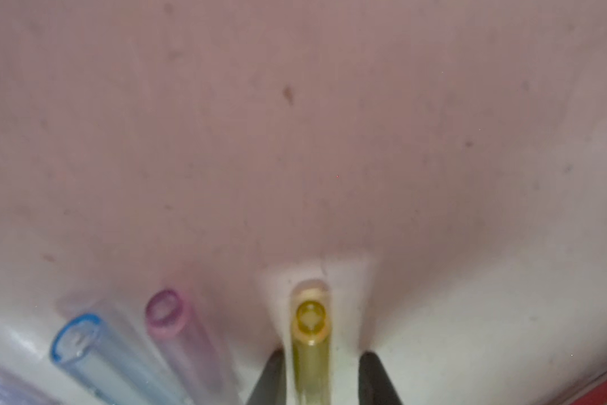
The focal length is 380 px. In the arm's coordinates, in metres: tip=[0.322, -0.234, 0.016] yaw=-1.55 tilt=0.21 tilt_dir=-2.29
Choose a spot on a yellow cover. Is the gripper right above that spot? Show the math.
Yellow cover: at (310, 398)
Going straight down, the gripper lands at: (322, 376)
Error right in the image ≈ -0.004 m
Error up in the image ≈ -0.003 m
Image right, in the arm's axes = (cos(yaw), sin(yaw)) = (cos(-1.55), sin(-1.55)) = (0.021, -1.000)
Image up, in the arm's axes = (-sin(yaw), cos(yaw)) = (1.000, 0.021)
Move = error right × image right + error up × image up = -0.004 × (0.021, -1.000) + (-0.003) × (1.000, 0.021) = (-0.003, 0.004) m
New position = tip + move = (0.322, -0.234) + (-0.003, 0.004) = (0.319, -0.230) m
Length of the move = √((-0.003)² + 0.004²) = 0.005 m
Lined up (within 0.02 m)? 0.005 < 0.02, so yes
